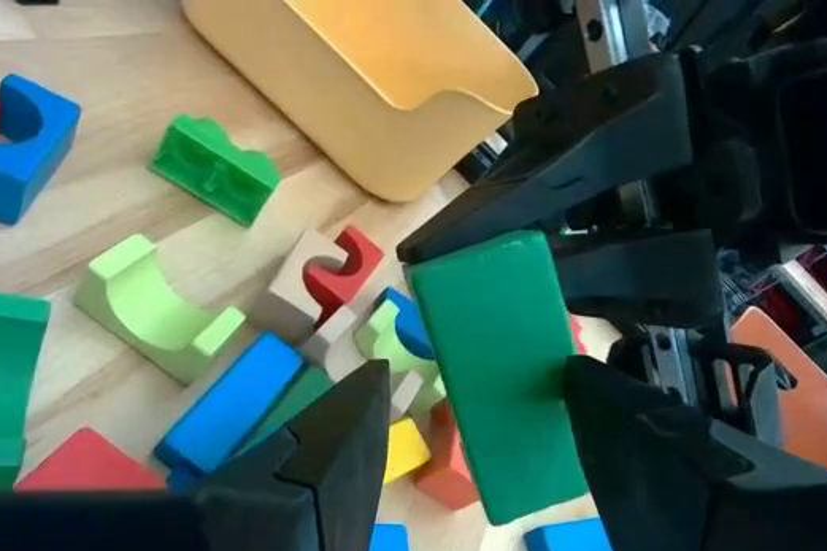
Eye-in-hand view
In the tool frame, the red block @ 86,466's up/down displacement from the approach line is 3.7cm down.
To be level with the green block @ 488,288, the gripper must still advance 0.8cm.
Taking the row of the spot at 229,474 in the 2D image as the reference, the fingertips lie above it.
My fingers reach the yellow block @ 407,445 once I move 1.9cm left, 11.4cm down and 12.6cm forward.
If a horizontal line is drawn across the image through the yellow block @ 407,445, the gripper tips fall above it.
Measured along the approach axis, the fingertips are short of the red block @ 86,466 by 1.6cm.
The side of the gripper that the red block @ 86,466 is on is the left.
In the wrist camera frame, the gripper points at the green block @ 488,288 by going up.
